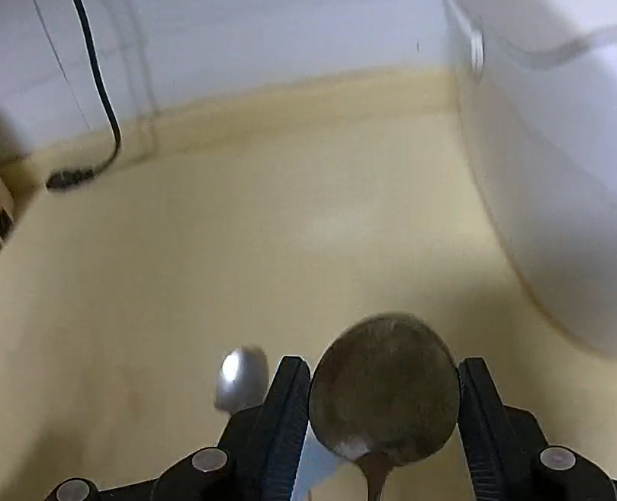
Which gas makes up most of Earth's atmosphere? Nitrogen
Please verify whether the lens is less than 180 millimetres from the dull metal spoon seen at <383, 401>. Yes
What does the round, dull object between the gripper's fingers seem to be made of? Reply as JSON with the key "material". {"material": "metal"}
What's the length of the vector from the dull metal spoon seen at <383, 401> to the yellow counter seen at <203, 267>, in mm? Roughly is fine. 273 millimetres
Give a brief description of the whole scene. A black two-fingered gripper is over a pale yellow surface, with a round, dull metal utensil between its fingers and a small shiny spoon to the left. A black cable hangs down at the upper left, and a large white rounded object stands on the right. A pale wall runs along the back.
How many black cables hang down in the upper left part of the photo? One cable
How far is the yellow counter seen at <203, 267> from me, looking through this camera, in mm? Roughly is fine. 355 millimetres
Estimate depth: the surface at <154, 45>. [mm] Roughly is fine. 419 millimetres
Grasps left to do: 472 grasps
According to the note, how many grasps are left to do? 472 grasps
